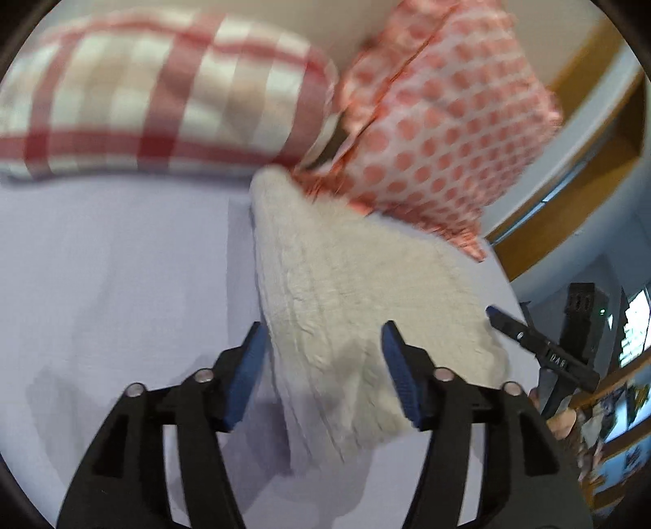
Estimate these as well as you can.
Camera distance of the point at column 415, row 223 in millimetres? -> 407
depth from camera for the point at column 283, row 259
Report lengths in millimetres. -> 164
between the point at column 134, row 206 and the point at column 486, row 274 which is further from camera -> point at column 486, row 274
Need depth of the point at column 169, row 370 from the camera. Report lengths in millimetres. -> 123
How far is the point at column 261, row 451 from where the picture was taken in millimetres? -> 128
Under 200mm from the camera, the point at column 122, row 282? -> yes
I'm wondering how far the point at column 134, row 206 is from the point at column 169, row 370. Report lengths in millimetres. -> 137
